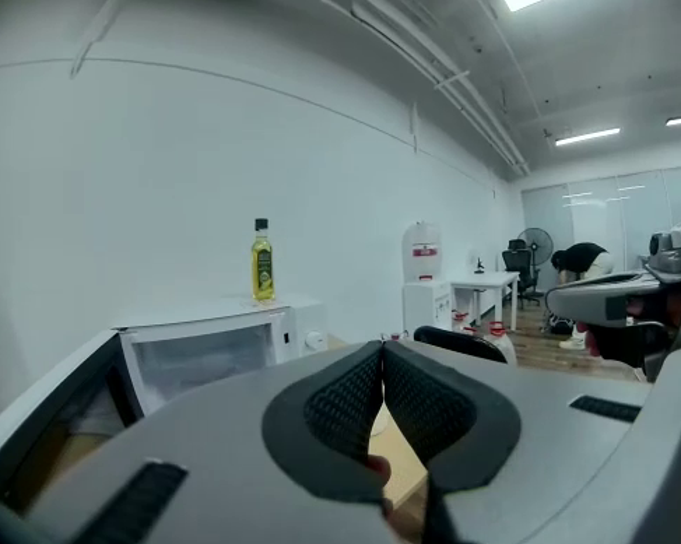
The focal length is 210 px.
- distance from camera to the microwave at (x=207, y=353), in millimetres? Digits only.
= 616
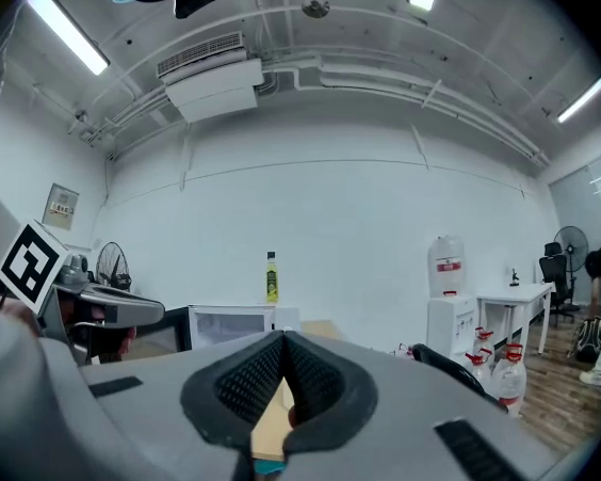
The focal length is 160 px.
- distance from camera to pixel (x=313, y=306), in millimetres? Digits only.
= 1144
